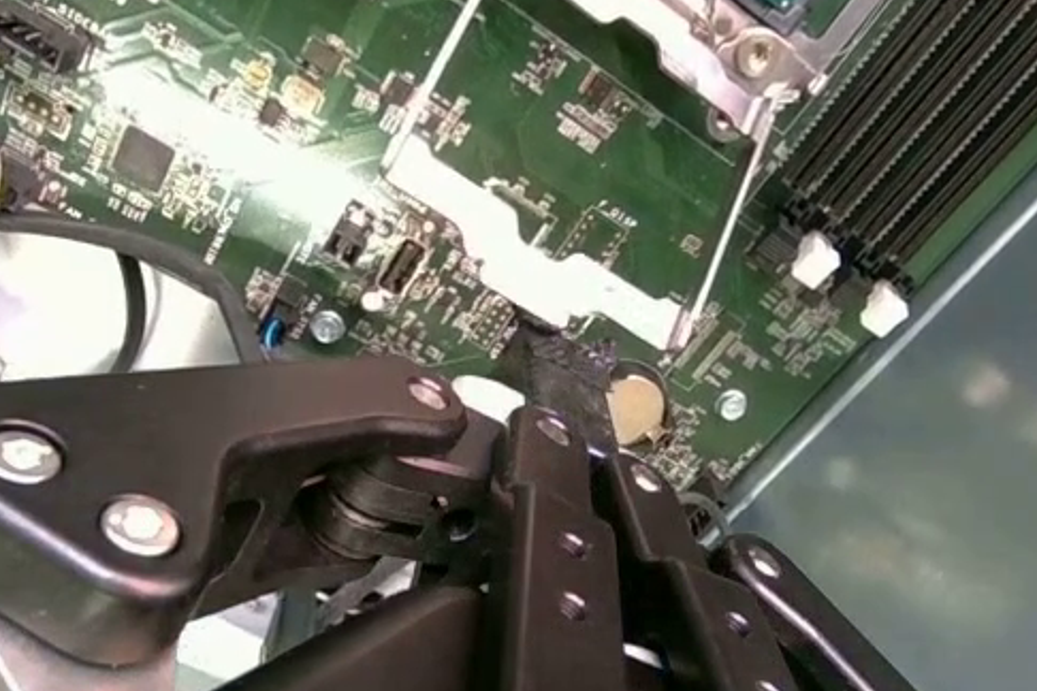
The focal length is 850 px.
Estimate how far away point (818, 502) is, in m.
0.195
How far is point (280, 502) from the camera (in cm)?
10.0
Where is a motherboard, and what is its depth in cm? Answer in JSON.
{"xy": [692, 154], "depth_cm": 18.0}
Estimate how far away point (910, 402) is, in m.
0.185
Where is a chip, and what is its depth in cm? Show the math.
Pixel: (144, 158)
Edges: (118, 145), (166, 173)
Span in the image = √((166 − 118)² + (173 − 145)²) = 56 px
Physical span ≈ 1.1 cm
Distance from the camera = focal length × physical span / span in the image = 850 × 1.1 / 56 = 16.7 cm
